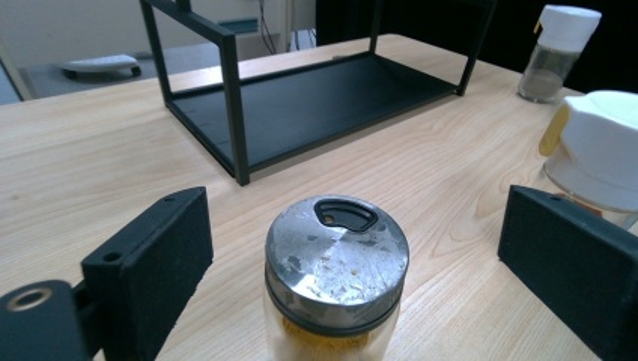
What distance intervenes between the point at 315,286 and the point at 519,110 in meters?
0.515

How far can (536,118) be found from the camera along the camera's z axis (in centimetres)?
48.5

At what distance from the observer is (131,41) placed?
1424 millimetres

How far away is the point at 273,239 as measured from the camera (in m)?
0.139

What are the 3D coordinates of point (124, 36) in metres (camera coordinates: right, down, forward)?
(-0.835, -0.619, 1.396)

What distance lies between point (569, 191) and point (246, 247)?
0.241 m

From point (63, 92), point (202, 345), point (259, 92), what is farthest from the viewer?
point (63, 92)

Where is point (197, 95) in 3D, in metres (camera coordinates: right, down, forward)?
(-0.171, -0.121, 0.464)

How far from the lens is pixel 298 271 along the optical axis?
12.5cm

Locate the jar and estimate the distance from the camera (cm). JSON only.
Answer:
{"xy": [336, 260], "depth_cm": 13.0}

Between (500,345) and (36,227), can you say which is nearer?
(500,345)

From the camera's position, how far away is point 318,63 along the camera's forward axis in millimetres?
566

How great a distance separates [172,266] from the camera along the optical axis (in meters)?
0.074

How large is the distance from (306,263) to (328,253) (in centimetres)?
1.1

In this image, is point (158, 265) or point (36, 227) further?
point (36, 227)

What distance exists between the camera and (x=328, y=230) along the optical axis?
14.2 centimetres

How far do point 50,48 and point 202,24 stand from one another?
1.422 metres

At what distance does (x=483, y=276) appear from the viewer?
0.261 m
